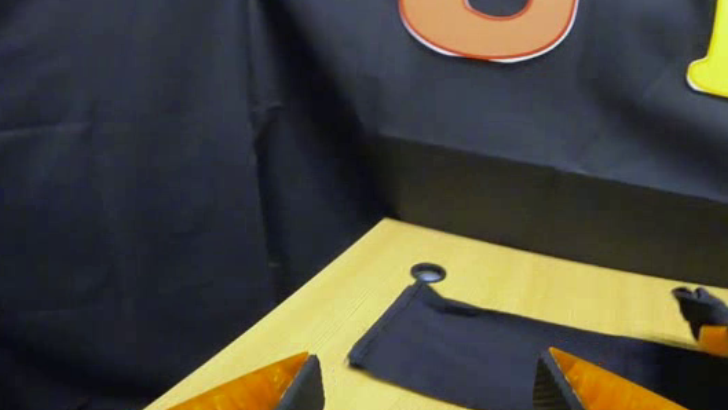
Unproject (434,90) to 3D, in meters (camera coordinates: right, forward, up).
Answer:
(0.104, 0.644, 0.199)

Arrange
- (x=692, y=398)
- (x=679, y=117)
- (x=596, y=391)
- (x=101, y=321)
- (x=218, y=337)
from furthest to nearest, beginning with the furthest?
(x=218, y=337), (x=101, y=321), (x=679, y=117), (x=692, y=398), (x=596, y=391)

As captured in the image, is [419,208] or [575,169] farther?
[419,208]

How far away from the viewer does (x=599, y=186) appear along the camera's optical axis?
0.578 meters

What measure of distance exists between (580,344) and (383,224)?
1.427 feet

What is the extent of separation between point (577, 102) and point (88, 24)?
735mm

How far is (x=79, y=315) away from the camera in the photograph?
61.1 centimetres

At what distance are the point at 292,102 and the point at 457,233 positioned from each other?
395 millimetres

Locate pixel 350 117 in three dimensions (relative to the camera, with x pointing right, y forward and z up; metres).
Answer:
(-0.026, 0.725, 0.165)

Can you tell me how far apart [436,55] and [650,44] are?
319 millimetres

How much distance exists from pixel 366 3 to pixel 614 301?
65.5 centimetres

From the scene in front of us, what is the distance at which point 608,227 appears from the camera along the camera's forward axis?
606 millimetres

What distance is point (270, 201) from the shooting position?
2.736 ft

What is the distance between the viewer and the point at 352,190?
0.811 m

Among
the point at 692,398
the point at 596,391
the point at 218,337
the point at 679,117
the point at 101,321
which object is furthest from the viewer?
the point at 218,337

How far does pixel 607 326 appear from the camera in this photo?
1.665 ft

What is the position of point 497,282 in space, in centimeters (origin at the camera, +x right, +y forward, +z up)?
(19.5, 62.4, -13.4)

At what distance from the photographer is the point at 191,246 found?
743 mm

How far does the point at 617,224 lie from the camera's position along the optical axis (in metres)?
0.597

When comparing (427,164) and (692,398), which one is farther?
(427,164)

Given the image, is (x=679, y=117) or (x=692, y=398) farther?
(x=679, y=117)

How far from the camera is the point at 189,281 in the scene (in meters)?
0.756

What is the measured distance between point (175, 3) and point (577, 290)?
80.7cm
